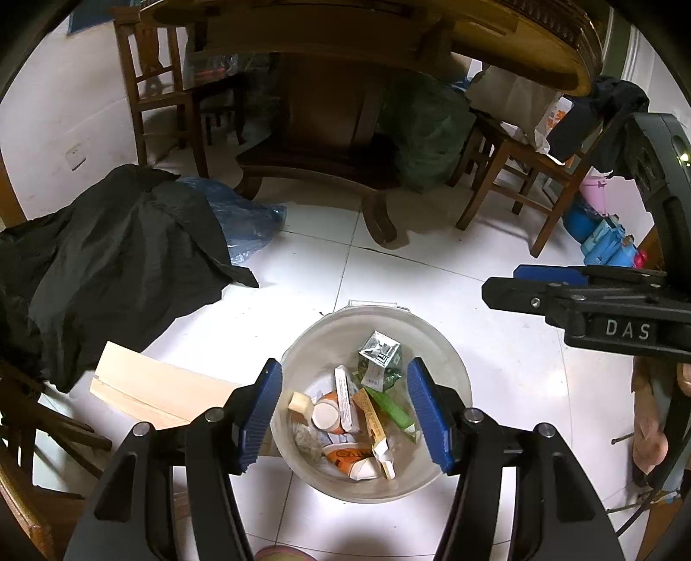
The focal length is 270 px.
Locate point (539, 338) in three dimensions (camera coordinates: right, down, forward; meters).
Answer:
(0.604, 0.139, 0.652)

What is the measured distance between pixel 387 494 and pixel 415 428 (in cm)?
13.6

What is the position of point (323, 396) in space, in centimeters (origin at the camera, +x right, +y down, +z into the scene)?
(-3.6, 17.2, 42.3)

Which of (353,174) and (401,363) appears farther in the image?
(353,174)

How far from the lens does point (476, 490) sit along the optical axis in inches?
1.88

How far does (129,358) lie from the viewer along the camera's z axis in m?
0.25

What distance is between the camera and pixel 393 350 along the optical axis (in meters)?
0.36

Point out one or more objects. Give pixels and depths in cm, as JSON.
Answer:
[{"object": "white bucket", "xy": [449, 358], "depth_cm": 31.7}, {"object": "blue plastic bag", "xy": [246, 216], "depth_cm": 66.9}, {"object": "pale wooden board", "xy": [151, 389], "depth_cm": 23.6}, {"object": "green bag", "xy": [423, 130], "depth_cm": 77.0}, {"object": "tan sponge block", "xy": [300, 402], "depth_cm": 35.5}]

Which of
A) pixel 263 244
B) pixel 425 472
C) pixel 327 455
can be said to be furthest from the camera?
pixel 263 244

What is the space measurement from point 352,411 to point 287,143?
751 millimetres

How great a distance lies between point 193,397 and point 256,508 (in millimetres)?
293

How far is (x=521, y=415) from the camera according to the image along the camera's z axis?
1.655ft

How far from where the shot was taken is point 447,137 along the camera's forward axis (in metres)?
0.78

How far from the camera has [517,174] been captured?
36.97 inches

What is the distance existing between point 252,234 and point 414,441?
630 millimetres

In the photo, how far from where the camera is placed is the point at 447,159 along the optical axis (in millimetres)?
843

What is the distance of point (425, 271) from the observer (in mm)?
742

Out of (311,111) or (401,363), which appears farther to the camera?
(311,111)
